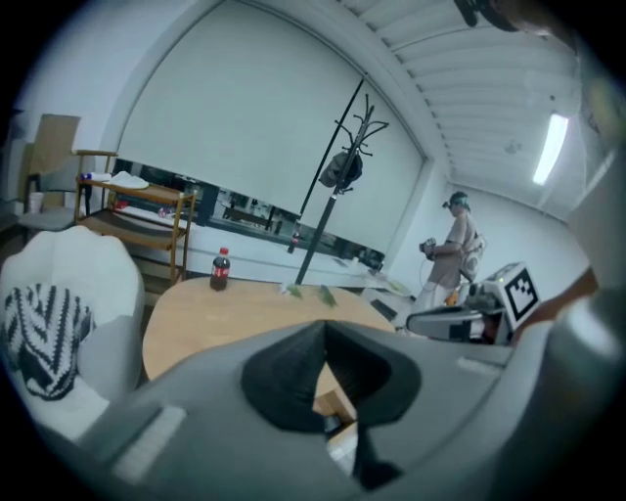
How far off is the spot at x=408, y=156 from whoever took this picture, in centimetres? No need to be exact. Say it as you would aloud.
One hundred ninety-one centimetres

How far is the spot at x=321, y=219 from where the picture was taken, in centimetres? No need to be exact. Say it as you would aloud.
Ninety-nine centimetres

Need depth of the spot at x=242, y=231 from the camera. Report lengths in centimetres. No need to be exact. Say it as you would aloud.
One hundred thirty centimetres

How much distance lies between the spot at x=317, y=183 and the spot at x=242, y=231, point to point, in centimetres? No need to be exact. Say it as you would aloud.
Eighty-six centimetres

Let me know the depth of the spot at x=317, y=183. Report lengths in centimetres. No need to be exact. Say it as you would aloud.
One hundred thirty-nine centimetres

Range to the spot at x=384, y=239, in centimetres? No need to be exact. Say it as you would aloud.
Two hundred thirty-one centimetres

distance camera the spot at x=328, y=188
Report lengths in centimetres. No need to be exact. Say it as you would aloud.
One hundred forty-seven centimetres

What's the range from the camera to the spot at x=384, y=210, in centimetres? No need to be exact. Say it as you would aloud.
Two hundred five centimetres

